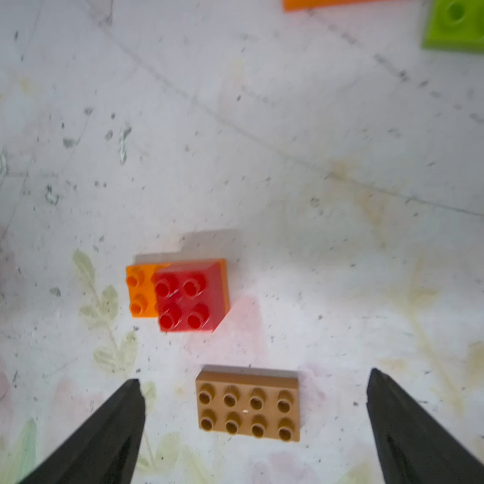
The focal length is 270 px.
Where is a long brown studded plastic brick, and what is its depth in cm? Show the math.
Position in the image: (246, 399)
Endpoints: (197, 398), (299, 407)
Size in the image = sqrt((299 - 197)^2 + (407 - 398)^2) = 102 px
Real size ≈ 6.2 cm
Distance from the camera = focal length * real size / size in the image = 270 * 6.2 / 102 = 16.4 cm
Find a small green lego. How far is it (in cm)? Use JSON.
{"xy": [466, 24], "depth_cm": 11.9}
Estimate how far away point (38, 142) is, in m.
0.186
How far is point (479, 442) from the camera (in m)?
0.147
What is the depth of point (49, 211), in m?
0.191
